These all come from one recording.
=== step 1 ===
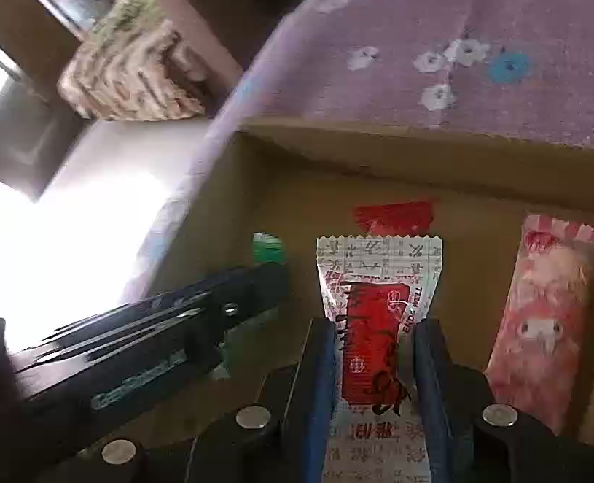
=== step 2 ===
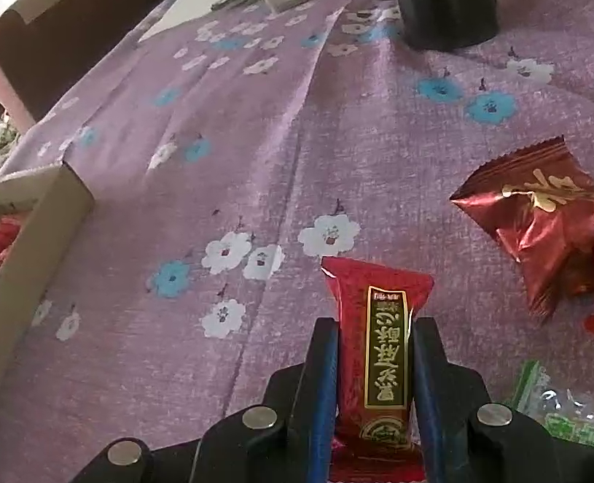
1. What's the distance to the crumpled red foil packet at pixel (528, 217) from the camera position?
12 cm
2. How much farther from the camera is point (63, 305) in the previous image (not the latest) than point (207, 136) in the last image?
156 cm
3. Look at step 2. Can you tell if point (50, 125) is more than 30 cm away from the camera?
yes
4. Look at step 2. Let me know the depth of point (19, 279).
23 cm
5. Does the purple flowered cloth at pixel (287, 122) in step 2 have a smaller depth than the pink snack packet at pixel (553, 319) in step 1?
no
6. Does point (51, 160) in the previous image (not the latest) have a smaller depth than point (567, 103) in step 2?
no
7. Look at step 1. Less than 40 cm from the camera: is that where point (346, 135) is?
yes
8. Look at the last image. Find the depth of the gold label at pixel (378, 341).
11 cm
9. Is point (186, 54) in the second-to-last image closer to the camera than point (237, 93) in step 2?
no
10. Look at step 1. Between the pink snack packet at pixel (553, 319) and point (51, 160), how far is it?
306 cm
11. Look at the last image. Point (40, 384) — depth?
20 cm
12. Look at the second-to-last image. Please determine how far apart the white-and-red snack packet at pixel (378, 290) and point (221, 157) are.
14 cm
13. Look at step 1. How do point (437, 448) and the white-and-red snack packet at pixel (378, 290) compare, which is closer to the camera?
point (437, 448)
